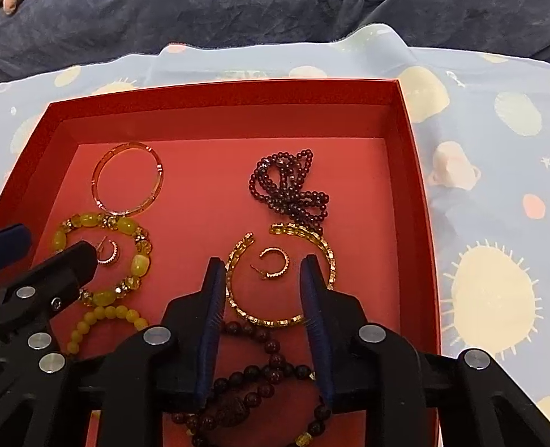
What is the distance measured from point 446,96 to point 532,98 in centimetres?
10.3

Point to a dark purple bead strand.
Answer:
(288,181)

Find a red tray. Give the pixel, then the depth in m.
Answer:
(421, 210), 0.143 m

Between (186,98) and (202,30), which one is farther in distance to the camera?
(202,30)

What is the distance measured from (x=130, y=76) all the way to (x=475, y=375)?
325 mm

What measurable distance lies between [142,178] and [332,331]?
18.1cm

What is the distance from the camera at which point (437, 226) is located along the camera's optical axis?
17.8 centimetres

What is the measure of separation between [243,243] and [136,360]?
0.121 meters

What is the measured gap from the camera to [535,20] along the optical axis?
50.2cm

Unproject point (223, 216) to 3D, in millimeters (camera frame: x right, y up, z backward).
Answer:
(-30, 4, -205)

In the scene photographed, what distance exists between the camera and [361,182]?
204 millimetres

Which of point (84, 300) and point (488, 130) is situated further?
point (488, 130)

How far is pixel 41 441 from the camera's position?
45mm

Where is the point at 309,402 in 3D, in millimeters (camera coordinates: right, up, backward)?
(17, -86, -152)

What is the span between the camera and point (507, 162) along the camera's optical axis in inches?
7.90

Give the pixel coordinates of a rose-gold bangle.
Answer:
[127, 150]

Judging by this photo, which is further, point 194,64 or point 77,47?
point 77,47

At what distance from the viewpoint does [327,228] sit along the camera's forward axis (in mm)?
194

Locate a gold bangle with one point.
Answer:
(260,314)

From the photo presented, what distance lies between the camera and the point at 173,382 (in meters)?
0.071

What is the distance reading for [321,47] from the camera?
0.271 meters
